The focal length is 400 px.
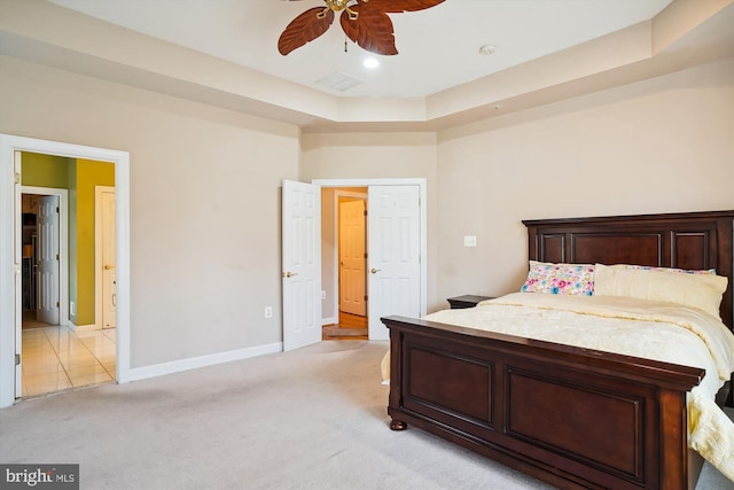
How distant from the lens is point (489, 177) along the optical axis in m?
4.57

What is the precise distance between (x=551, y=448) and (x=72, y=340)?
560 centimetres

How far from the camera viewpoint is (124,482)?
6.64ft

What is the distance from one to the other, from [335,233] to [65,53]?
13.0 feet

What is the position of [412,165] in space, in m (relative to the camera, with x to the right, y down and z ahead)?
(0.57, -0.99, 5.04)

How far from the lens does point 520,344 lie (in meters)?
1.97

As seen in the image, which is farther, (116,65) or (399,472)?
(116,65)

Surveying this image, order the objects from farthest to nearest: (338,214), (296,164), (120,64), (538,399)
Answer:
1. (338,214)
2. (296,164)
3. (120,64)
4. (538,399)

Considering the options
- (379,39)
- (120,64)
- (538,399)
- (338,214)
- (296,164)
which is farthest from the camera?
(338,214)

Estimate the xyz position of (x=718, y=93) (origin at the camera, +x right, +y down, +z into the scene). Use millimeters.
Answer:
(2722, -1172, 3121)

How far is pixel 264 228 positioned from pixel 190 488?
2.89 m

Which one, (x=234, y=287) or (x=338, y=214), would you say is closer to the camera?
(x=234, y=287)

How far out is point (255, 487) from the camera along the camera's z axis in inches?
78.3

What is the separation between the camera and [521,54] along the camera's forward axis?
3.54 m

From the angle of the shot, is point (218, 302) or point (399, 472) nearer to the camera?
point (399, 472)

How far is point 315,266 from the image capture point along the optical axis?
16.3 feet

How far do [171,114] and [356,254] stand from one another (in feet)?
12.0

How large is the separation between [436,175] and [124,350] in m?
3.78

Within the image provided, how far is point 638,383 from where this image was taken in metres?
1.63

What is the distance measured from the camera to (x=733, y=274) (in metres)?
3.01

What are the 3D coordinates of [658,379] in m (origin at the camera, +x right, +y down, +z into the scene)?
(1.13, 0.52, 1.56)

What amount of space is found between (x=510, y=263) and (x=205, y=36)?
11.8 feet

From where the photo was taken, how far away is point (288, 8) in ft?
9.41
